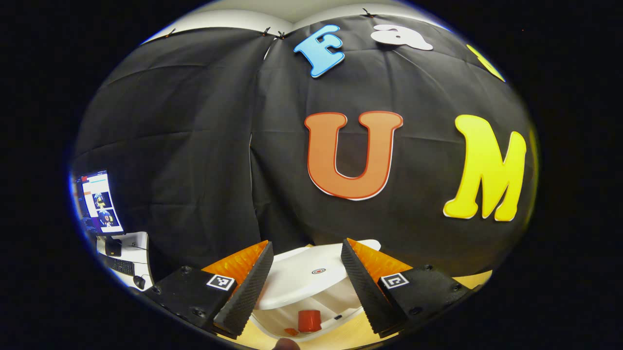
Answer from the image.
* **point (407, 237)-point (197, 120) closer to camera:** Point (407, 237)
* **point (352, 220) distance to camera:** 466 mm
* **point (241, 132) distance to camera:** 562 mm
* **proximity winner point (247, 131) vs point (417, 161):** Point (417, 161)
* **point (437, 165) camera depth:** 289 mm
